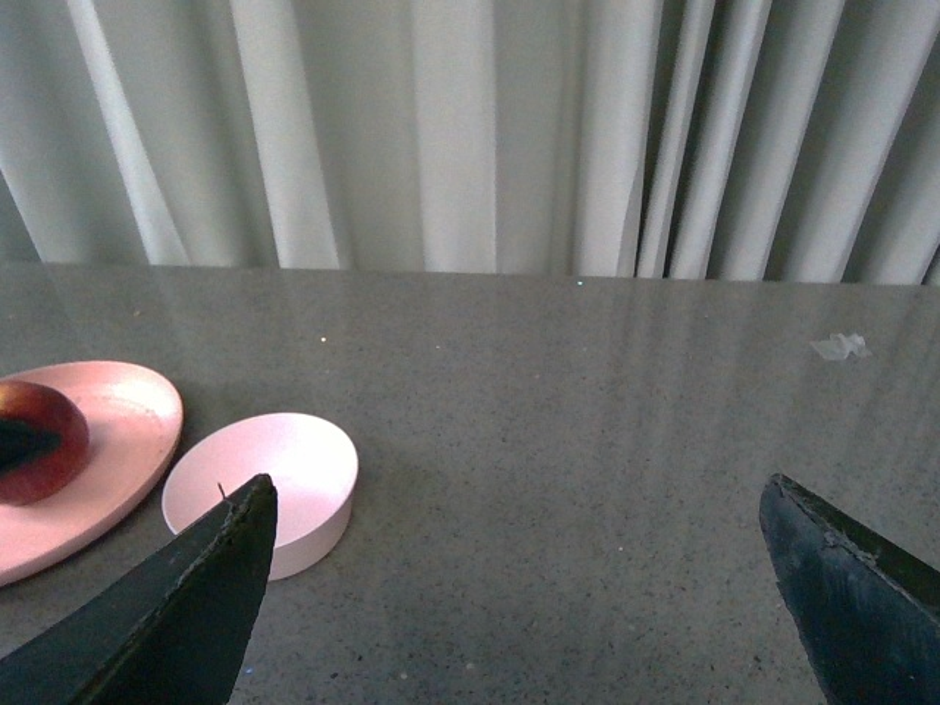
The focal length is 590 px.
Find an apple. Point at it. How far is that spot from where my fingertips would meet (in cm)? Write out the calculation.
Where the fingertips would meet: at (516, 491), depth ≈ 10.0 cm
Apple: at (44, 429), depth ≈ 39.6 cm
Ahead = object depth − fingertip depth = 39.6 − 10.0 = 29.6 cm
Right of the fingertips ≈ -29.9 cm
Down from the fingertips ≈ 2.5 cm
Total distance = √(ahead² + right² + down²) = √(29.6² + (-29.9)² + 2.5²) = 42.1 cm
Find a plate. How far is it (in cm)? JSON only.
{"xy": [132, 407], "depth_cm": 49.0}
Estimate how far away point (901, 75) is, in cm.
54.7
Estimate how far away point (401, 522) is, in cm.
39.4
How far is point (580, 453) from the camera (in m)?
0.449
